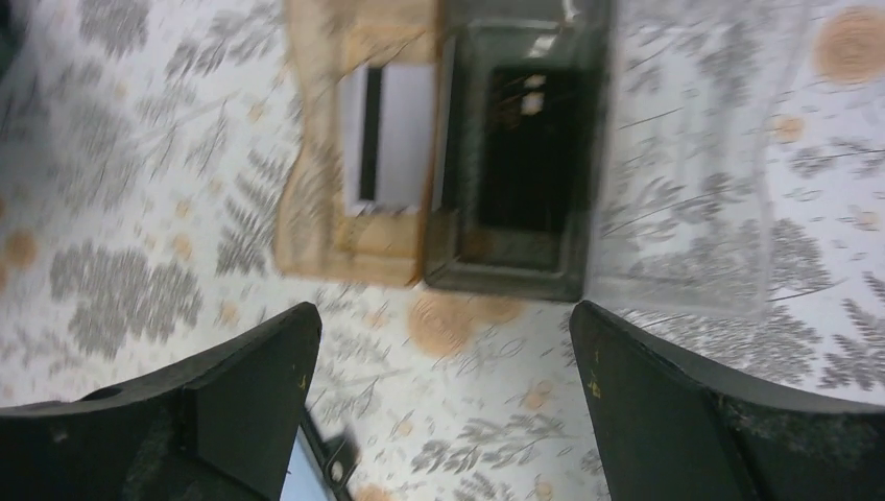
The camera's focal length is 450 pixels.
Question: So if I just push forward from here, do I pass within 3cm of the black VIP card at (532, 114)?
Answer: No

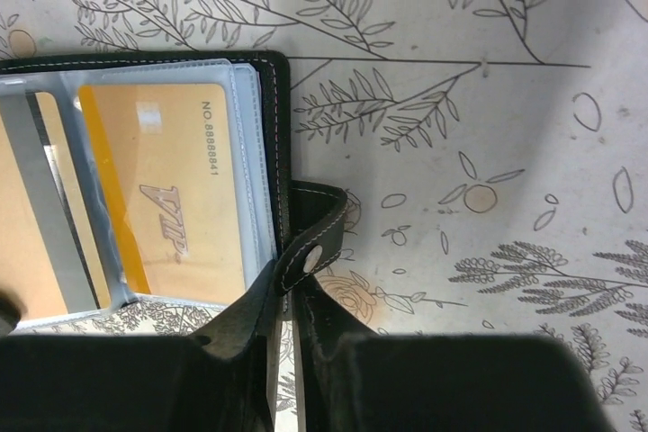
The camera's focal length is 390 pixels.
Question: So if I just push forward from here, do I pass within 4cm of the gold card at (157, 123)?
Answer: No

